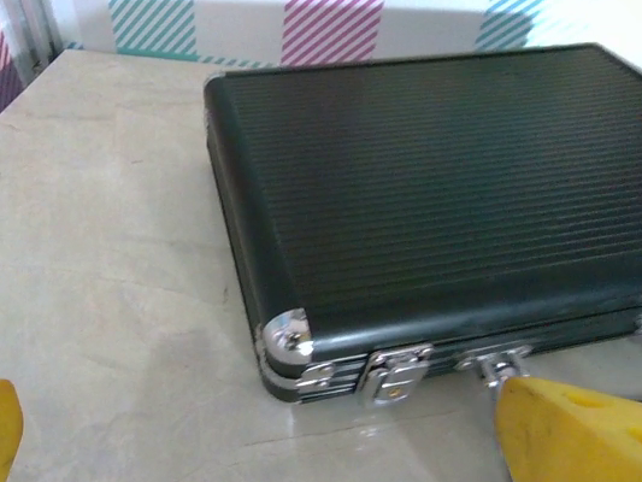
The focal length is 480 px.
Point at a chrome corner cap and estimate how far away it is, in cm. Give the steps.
Position in the image: (286, 336)
Edge pixels: (281, 313), (293, 365)
Span in the image = sqrt((293 - 281)**2 + (365 - 313)**2) = 53 px
Actual span ~ 2.0 cm
Depth = focal length * actual span / span in the image = 480 * 2.0 / 53 = 18.1 cm
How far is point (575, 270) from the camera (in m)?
0.195
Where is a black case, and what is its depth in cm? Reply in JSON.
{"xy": [426, 212], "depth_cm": 21.8}
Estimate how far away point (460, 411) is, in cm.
21.9
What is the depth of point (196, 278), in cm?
27.1
